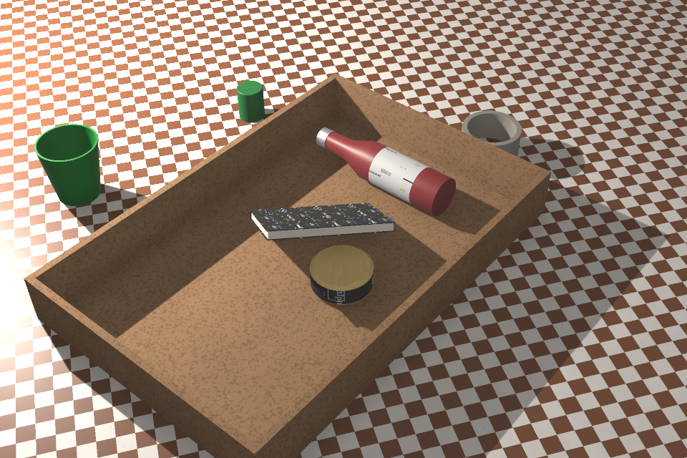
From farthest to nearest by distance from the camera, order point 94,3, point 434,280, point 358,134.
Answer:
point 94,3
point 358,134
point 434,280

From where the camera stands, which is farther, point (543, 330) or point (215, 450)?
point (543, 330)

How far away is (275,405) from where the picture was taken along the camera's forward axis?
1074 mm

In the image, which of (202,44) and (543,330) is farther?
(202,44)

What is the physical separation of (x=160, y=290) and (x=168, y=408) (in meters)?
0.219

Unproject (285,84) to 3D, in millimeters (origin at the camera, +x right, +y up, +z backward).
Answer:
(-100, 251, -1579)

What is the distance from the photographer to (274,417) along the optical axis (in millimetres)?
1061

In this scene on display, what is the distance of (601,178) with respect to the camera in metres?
1.383

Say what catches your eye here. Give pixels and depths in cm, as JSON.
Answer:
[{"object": "cylinder", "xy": [250, 101], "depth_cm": 146.8}, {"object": "book", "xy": [320, 221], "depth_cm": 121.5}]

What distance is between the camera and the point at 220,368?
1.115 metres

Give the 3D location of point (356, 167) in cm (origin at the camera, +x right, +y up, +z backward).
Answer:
(2.0, 9.2, -134.9)

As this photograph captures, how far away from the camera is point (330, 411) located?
3.430ft

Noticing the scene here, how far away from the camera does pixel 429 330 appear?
116.2 cm

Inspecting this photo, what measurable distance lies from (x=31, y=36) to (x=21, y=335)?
0.758 m

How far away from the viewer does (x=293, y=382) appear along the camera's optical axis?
109.9 centimetres

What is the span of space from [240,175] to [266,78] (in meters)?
0.289

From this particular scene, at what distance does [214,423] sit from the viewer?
970 mm

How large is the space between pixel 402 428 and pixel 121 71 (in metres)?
0.889
